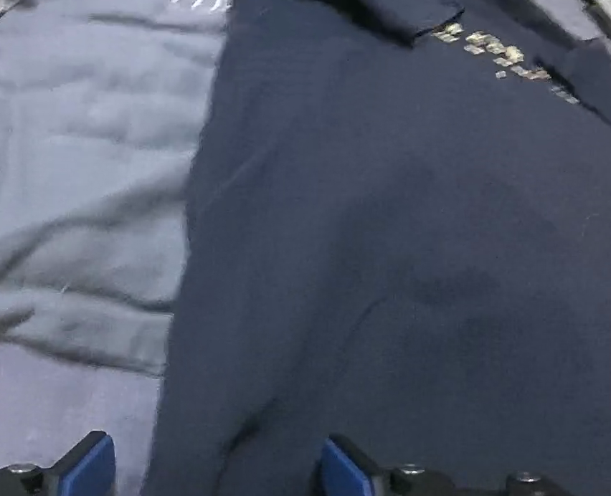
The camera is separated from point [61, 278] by 16 cm.
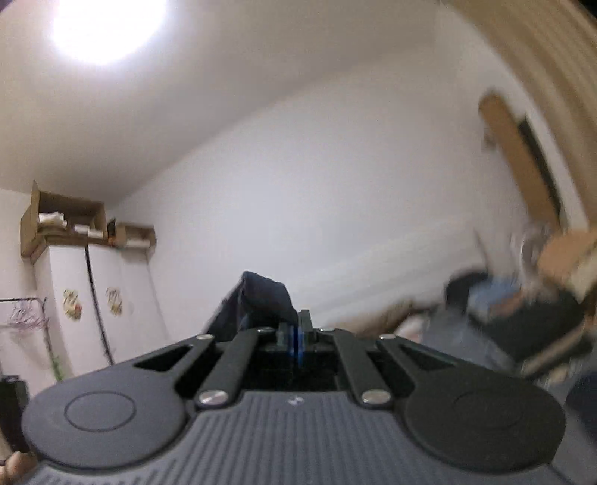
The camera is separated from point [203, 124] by 214 cm.
